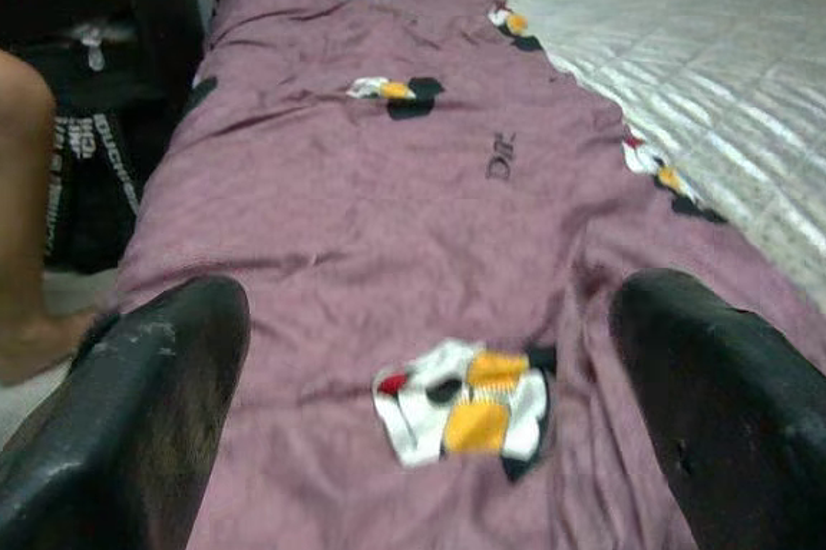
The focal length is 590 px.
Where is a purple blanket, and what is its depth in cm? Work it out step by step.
Location: (461, 199)
Edges: (122, 267), (772, 267)
Size in the image = 772 - 122 = 650 px
Physical size ~ 51.4 cm
Distance from the camera = focal length * physical size / size in the image = 590 * 51.4 / 650 = 46.7 cm
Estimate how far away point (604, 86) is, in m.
0.760
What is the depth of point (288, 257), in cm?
45.1
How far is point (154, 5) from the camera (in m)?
1.046
